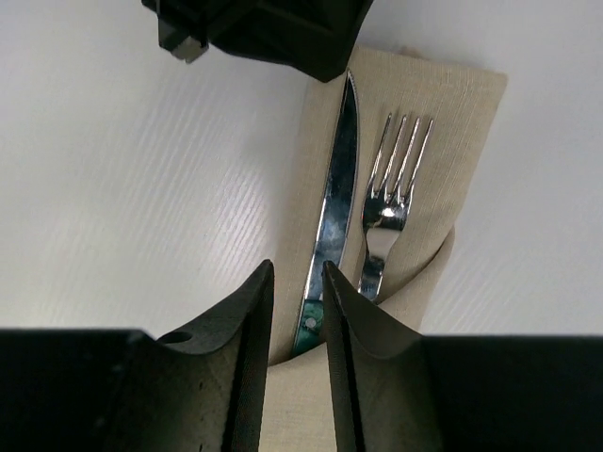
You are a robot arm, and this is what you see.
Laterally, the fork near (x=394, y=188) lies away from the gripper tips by 4.9 centimeters to the right.
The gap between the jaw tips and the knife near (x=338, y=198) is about 5.6 centimeters.
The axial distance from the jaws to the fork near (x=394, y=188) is 5.3 centimeters.
